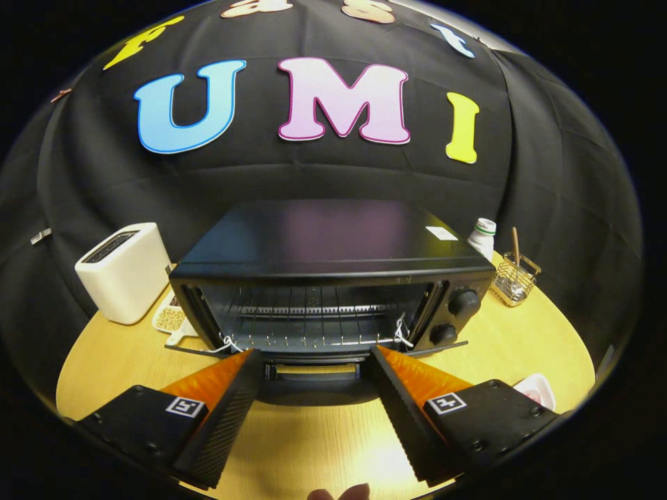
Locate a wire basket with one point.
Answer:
(515,278)

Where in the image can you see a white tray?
(536, 390)

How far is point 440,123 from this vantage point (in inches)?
21.44

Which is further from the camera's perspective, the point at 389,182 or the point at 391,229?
the point at 389,182

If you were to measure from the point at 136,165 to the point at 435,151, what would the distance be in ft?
2.920

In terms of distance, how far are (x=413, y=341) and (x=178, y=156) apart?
70.1cm

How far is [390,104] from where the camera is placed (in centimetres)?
49.6

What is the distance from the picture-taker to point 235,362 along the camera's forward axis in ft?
0.368

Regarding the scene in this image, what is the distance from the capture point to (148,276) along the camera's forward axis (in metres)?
0.353

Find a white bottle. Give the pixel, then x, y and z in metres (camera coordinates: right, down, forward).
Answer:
(482, 237), at (0.260, -0.027, 0.336)

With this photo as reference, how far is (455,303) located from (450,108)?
2.332 feet

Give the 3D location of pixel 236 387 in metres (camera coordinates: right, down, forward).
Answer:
(-0.046, 0.078, 0.085)

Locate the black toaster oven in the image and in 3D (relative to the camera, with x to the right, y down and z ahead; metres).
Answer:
[329, 278], at (-0.003, 0.025, 0.179)

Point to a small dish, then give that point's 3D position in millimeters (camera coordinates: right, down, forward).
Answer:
(170, 318), at (-299, 143, 324)

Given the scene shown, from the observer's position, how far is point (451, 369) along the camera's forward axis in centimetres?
26.4

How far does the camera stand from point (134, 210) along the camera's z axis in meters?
0.485

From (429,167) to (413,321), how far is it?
56.4 centimetres

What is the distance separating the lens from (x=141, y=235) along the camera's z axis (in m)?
0.340

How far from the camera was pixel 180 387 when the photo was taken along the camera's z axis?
0.072 metres

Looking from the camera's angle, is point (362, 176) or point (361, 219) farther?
point (362, 176)

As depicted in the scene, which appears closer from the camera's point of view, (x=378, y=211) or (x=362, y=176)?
(x=378, y=211)

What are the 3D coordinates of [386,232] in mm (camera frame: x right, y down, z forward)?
(61, -22, 254)

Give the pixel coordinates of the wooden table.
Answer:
[513,347]
